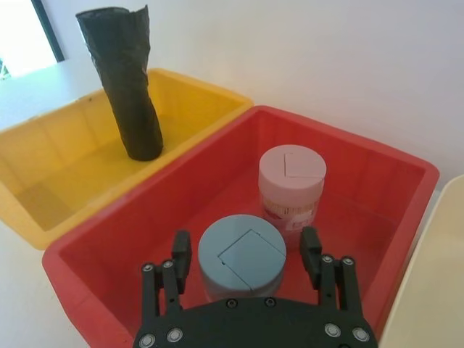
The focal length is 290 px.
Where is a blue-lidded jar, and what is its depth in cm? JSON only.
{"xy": [241, 254], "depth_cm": 14.7}
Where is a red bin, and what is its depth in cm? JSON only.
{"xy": [376, 209], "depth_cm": 27.1}
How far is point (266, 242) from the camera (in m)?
0.152
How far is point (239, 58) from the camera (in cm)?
35.2
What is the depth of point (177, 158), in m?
0.250
